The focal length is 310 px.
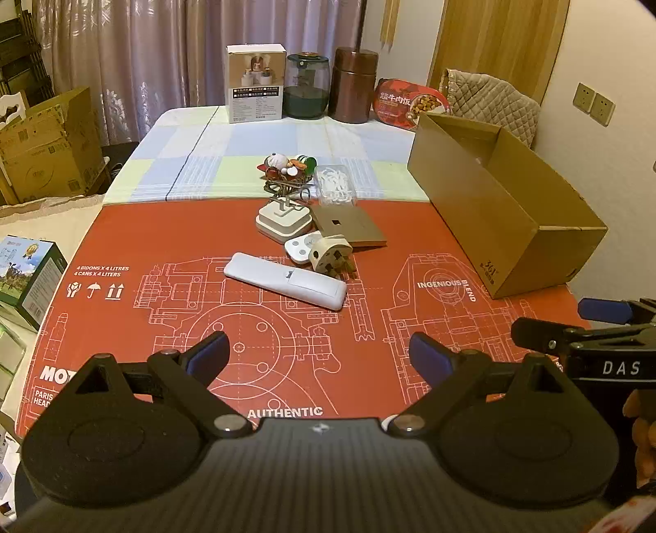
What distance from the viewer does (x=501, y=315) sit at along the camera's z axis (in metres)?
0.356

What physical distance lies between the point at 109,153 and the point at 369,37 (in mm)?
1517

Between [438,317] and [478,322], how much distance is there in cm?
5.7

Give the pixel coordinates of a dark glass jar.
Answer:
(308, 85)

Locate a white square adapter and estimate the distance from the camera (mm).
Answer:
[283, 220], 400 mm

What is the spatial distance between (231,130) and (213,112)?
14.7 cm

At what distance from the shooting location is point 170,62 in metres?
1.203

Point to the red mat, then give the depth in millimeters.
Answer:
(163,245), 384 millimeters

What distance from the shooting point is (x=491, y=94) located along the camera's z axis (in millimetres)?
737

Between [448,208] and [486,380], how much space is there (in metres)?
0.431

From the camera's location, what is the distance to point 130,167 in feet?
1.665

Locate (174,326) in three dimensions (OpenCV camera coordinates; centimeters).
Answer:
(-16.0, 7.1, 30.3)

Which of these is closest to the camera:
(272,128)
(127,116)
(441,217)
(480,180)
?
(480,180)

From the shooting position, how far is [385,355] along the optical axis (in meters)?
0.309

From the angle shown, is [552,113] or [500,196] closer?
[500,196]

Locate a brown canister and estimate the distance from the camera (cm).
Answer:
(354, 85), 66.0 cm

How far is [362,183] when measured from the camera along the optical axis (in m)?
0.532

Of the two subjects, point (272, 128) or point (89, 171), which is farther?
point (89, 171)

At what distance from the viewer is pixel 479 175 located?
1.220ft

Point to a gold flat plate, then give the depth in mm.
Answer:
(349, 226), 422 mm

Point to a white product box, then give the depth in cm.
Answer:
(256, 83), 61.0 cm

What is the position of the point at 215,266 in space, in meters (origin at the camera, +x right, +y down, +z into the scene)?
(-0.132, 0.006, 0.370)

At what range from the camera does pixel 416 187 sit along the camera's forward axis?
54.5cm
